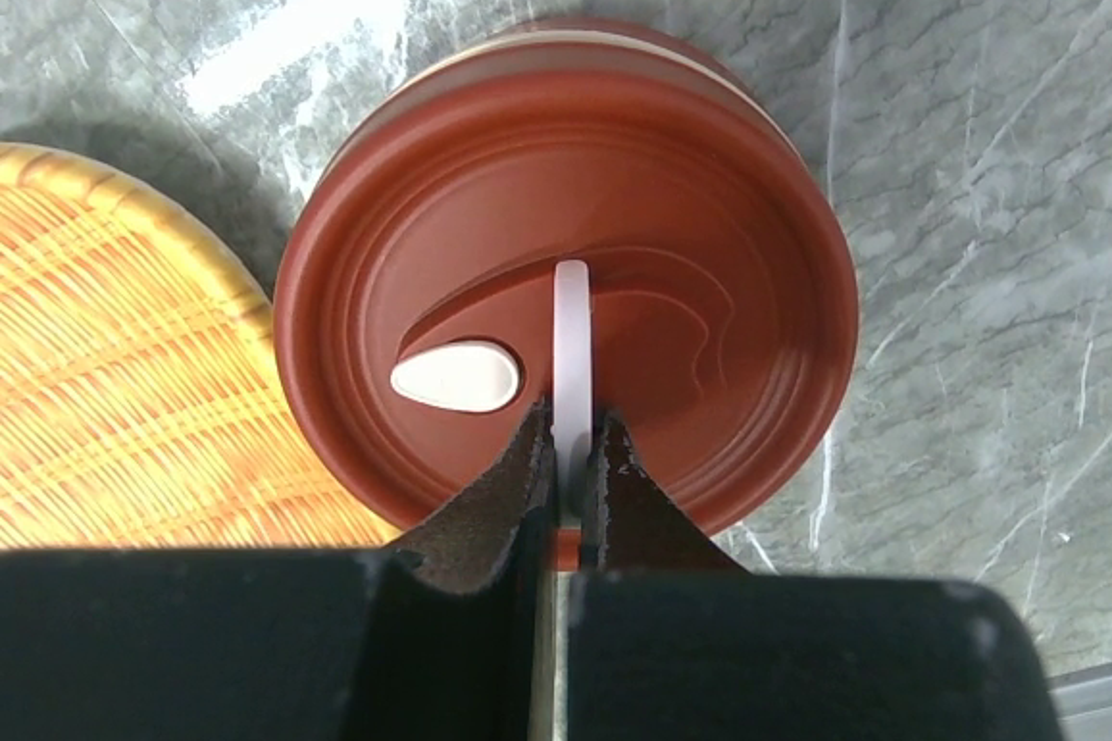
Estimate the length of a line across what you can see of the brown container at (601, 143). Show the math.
Actual size ≈ 10.4 cm
Edge pixels: (282, 270), (853, 280)
Size in pixels = √((853 − 282)² + (280 − 270)²) = 571 px
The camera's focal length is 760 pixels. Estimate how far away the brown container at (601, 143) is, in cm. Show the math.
Depth = focal length × actual size ÷ size in pixels = 760 × 10.4 ÷ 571 = 13.8 cm
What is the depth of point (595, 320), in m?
0.14
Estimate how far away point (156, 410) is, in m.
0.24
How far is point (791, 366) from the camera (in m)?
0.15
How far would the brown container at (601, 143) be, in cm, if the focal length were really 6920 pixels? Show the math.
Depth = focal length × actual size ÷ size in pixels = 6920 × 10.4 ÷ 571 = 126.0 cm
